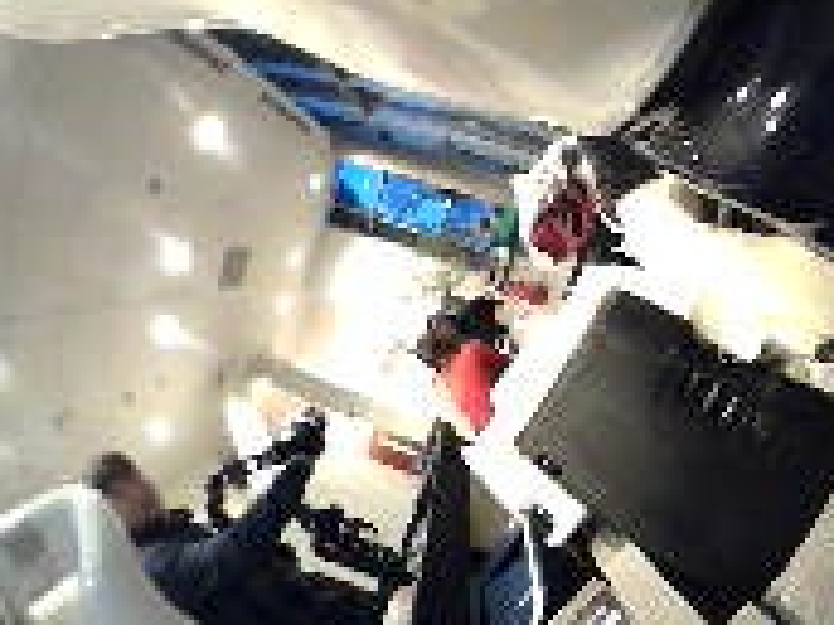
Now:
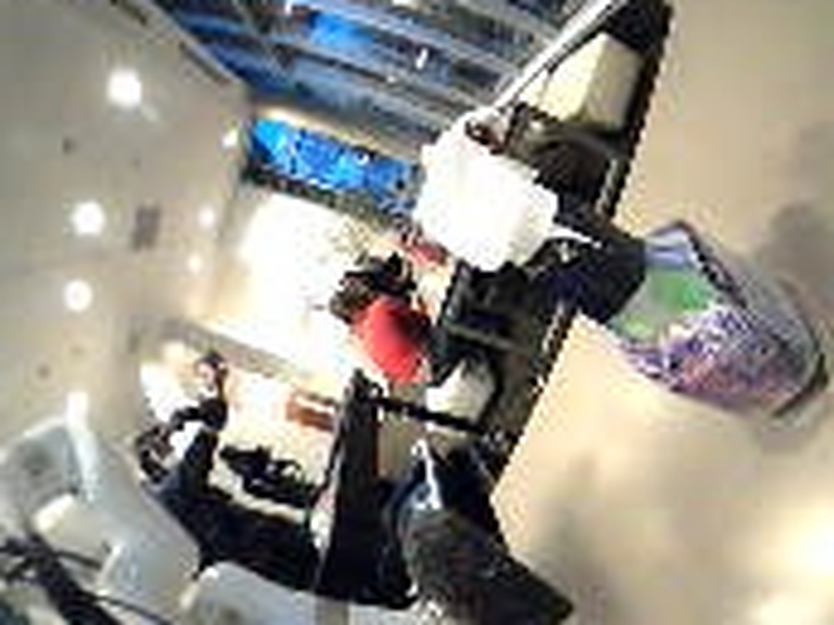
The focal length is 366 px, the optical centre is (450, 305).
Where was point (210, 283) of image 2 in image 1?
[297, 322]
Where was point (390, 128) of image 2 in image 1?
[474, 168]
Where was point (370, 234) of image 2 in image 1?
[456, 274]
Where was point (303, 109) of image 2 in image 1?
[385, 153]
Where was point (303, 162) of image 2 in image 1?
[387, 206]
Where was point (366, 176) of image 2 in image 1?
[450, 219]
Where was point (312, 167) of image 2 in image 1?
[397, 210]
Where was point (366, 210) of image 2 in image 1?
[451, 251]
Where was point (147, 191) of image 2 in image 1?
[234, 233]
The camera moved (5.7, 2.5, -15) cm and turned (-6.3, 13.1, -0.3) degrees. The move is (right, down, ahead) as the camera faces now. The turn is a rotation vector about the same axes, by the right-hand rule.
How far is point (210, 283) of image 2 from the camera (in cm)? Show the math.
Match in image 1: (297, 322)
Lens distortion: too large to triangulate
Depth by eye ~ 567.6 cm
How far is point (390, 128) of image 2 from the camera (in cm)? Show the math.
Match in image 1: (474, 168)
Lens distortion: too large to triangulate
Depth by eye ~ 548.0 cm
